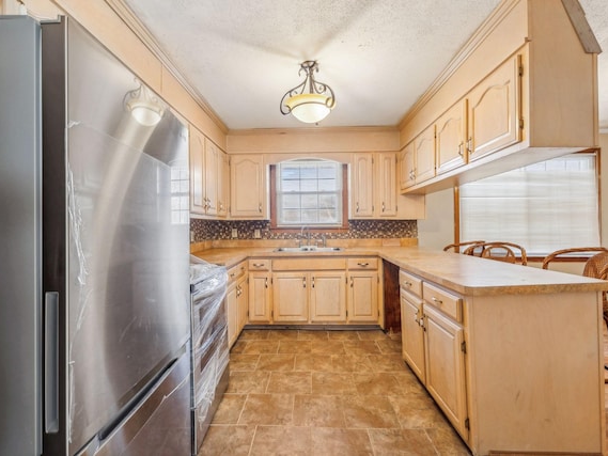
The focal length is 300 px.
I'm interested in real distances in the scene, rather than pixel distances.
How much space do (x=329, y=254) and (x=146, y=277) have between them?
243 cm

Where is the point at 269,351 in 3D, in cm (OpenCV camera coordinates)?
(-32, 116, 275)

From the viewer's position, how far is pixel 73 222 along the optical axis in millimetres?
662

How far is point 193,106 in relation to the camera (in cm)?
263

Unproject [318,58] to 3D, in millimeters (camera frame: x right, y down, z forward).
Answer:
(103, -1202, 2099)

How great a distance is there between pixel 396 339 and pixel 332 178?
212 centimetres

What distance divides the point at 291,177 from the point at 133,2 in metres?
2.62

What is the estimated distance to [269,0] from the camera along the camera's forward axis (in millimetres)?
1567

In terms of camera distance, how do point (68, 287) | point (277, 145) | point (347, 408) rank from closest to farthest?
point (68, 287) → point (347, 408) → point (277, 145)

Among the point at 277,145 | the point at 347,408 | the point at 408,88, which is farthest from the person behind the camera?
the point at 277,145

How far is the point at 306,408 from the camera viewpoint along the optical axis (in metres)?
1.90

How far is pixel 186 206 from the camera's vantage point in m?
1.34

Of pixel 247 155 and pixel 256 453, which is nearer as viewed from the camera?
pixel 256 453

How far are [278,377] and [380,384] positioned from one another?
769mm

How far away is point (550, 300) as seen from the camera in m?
1.44

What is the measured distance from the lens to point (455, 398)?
159 centimetres

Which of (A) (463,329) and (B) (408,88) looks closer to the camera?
(A) (463,329)

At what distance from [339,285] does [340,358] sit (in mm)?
837

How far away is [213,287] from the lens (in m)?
1.79

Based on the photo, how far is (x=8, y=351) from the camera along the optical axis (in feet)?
2.07

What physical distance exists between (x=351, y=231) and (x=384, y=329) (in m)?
1.29

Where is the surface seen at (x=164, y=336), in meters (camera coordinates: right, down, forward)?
(-0.52, 0.41, 1.09)

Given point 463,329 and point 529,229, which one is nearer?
point 463,329
